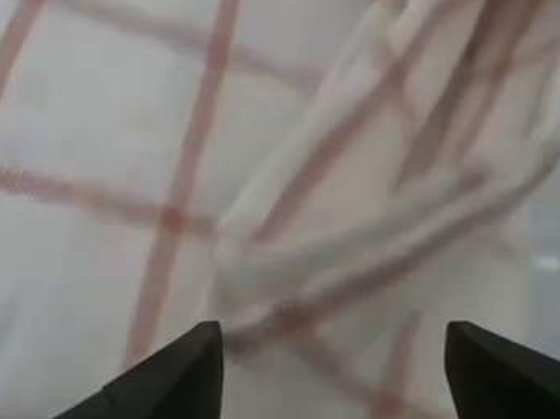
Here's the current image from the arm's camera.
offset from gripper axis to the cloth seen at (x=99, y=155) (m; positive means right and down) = -0.067, -0.032
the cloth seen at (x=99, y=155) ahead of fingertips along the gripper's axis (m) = 0.063
